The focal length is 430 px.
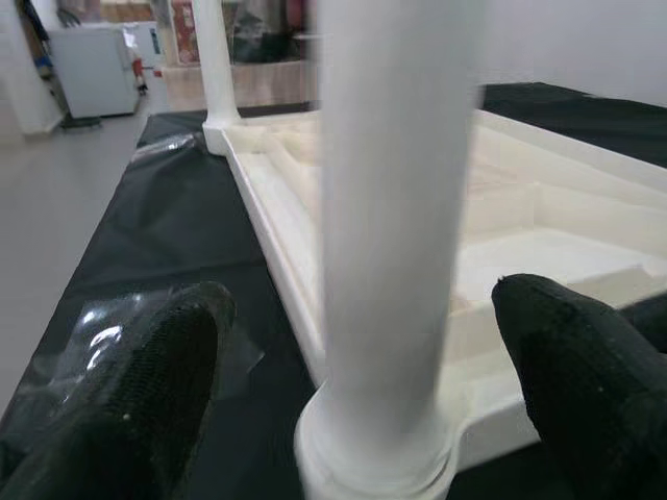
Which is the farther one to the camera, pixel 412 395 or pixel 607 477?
pixel 412 395

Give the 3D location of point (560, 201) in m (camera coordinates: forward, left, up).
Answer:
(0.309, -0.162, 0.034)

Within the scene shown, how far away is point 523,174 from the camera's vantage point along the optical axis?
0.339 meters

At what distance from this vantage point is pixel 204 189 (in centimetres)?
43.9

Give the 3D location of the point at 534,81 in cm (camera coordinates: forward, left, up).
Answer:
(93.1, -43.2, 36.7)

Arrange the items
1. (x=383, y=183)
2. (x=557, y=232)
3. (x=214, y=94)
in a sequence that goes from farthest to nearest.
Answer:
(x=214, y=94) → (x=557, y=232) → (x=383, y=183)

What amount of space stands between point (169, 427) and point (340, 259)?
0.160 ft

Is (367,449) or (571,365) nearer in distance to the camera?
(571,365)

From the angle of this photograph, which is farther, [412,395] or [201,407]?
[412,395]

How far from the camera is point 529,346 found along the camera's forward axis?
0.083 m

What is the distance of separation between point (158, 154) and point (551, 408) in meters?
0.546

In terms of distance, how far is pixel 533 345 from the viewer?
3.22 inches

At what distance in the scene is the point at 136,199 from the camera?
16.45 inches

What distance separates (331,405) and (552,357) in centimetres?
7.1

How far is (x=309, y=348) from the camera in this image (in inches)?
7.70

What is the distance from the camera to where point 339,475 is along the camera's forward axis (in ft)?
0.409

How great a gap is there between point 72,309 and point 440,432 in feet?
0.806

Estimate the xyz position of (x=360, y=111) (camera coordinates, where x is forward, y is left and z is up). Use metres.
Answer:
(0.084, -0.004, 0.027)

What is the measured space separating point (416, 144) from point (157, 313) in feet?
0.194

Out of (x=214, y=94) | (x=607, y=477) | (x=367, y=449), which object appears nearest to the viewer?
(x=607, y=477)

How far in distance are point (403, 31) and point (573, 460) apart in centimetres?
7.9

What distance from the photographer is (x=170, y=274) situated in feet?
0.995

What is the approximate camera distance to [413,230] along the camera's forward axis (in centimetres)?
9.1
